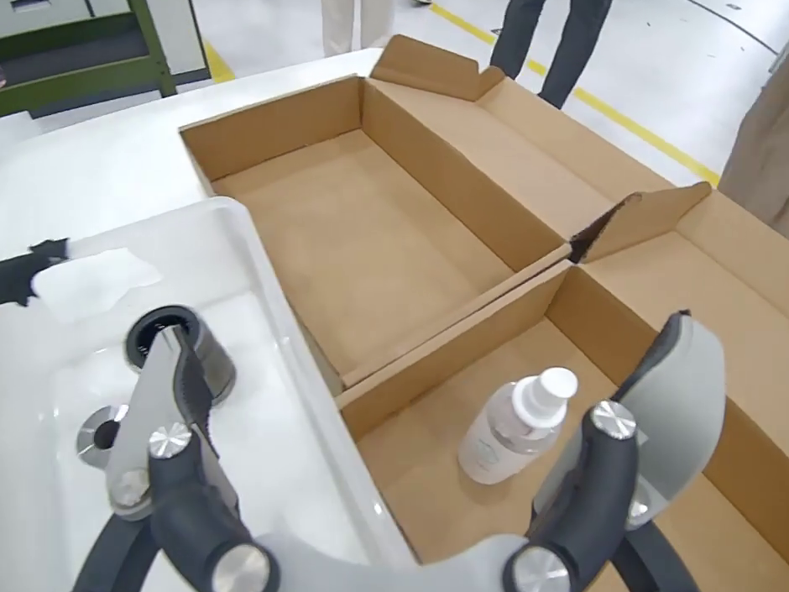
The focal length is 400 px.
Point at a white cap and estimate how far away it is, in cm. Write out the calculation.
Position in the image: (540, 399)
Opposite edges: (514, 412), (577, 387)
Apparent span = √((577 − 514)² + (412 − 387)²) = 68 px
Physical span ≈ 3.2 cm
Distance = focal length × physical span ÷ apparent span = 400 × 3.2 ÷ 68 = 18.8 cm
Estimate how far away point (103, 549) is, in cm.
7.4
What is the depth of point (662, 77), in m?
1.913
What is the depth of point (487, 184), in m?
0.365
